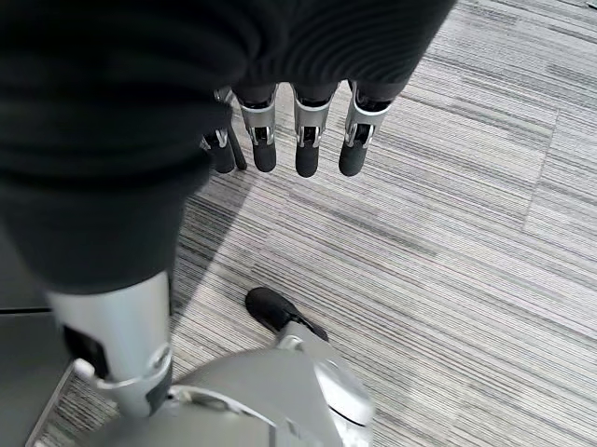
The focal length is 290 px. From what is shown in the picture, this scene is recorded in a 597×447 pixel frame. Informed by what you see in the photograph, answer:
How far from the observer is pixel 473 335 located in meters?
0.55

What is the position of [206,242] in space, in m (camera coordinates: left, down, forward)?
(0.170, 0.014, 0.644)

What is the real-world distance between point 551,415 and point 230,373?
0.67 m

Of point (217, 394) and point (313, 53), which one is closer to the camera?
point (313, 53)

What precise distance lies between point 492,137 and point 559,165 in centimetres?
14.2

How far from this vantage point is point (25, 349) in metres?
0.31

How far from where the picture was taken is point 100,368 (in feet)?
0.25

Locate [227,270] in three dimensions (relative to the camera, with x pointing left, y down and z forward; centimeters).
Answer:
(12.1, 7.3, 62.4)

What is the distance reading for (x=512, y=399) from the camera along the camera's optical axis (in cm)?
52.3

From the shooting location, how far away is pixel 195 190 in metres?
0.07

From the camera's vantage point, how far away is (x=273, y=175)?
662 millimetres

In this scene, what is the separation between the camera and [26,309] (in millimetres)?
296

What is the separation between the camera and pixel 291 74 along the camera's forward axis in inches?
3.02

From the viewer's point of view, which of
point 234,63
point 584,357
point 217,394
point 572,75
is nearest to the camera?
point 234,63

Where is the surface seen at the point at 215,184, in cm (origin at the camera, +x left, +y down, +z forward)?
(15.6, -11.8, 67.3)

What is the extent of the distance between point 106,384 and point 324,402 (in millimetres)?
133

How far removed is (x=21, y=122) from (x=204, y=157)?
32mm

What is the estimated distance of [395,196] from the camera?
2.046ft

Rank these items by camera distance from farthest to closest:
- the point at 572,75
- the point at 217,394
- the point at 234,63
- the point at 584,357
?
the point at 572,75 → the point at 584,357 → the point at 217,394 → the point at 234,63

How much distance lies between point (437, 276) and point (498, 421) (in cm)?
26.9

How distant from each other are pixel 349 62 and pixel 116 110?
0.05 m

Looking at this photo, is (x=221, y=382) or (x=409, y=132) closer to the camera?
(x=221, y=382)

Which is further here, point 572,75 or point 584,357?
point 572,75
